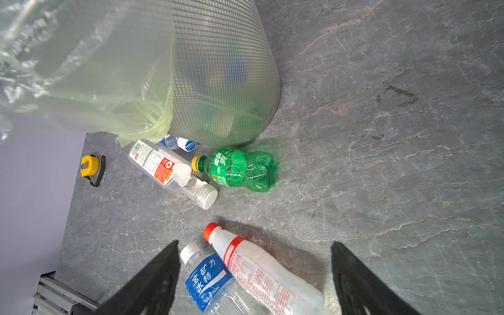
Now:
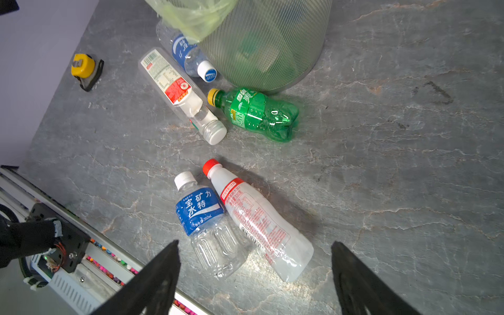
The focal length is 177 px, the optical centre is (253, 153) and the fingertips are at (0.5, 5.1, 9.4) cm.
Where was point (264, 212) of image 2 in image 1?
[264, 272]
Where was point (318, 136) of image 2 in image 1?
[300, 171]
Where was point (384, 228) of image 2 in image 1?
[394, 250]
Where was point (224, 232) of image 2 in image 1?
[234, 300]
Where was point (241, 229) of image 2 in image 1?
[249, 294]
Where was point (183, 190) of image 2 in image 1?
[190, 263]
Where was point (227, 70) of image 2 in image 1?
[201, 140]
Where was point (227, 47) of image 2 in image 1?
[190, 130]
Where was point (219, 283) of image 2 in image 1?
out of view
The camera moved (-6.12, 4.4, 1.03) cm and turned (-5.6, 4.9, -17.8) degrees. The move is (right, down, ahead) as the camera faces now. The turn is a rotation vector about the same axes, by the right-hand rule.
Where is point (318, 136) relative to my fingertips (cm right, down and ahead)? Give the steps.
Same point in image 1: (300, 171)
Lens distortion: small
Without the rotation = (300, 171) rotated by (5.6, -4.9, 17.8) degrees = (279, 165)
Shift in x = 279 − 318 = -39 px
Pixels from centre = 279 − 253 = 26 px
Depth = (focal length × move right − pixels from centre × move ahead) ÷ shift = (177 × (-6.12) − 26 × 1.03) ÷ (-39) = (-1083.24 − 26.78) ÷ (-39) = -1110.02 ÷ (-39) = 28.5 cm
Right of the camera ≈ 10.4 cm
Down from the camera ≈ -2.5 cm
Offset = (right, down, depth) − fingertips = (10.4, -2.5, 28.5) − (0.5, 5.1, 9.4) = (9.9, -7.6, 19.1) cm
Would the fingertips close on that exact spot? no
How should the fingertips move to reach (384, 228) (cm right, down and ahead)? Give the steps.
Same point in image 1: (394, 250)
Lens distortion: small
Without the rotation = (394, 250) rotated by (5.6, -4.9, 17.8) degrees = (335, 256)
Shift in x = 335 − 384 = -49 px
Pixels from centre = 335 − 253 = 82 px
Depth = (focal length × move right − pixels from centre × move ahead) ÷ shift = (177 × (-6.12) − 82 × 1.03) ÷ (-49) = (-1083.24 − 84.46) ÷ (-49) = -1167.7 ÷ (-49) = 23.8 cm
Right of the camera ≈ 17.8 cm
Down from the camera ≈ 9.4 cm
Offset = (right, down, depth) − fingertips = (17.8, 9.4, 23.8) − (0.5, 5.1, 9.4) = (17.3, 4.3, 14.4) cm
Would the fingertips close on that exact spot? no
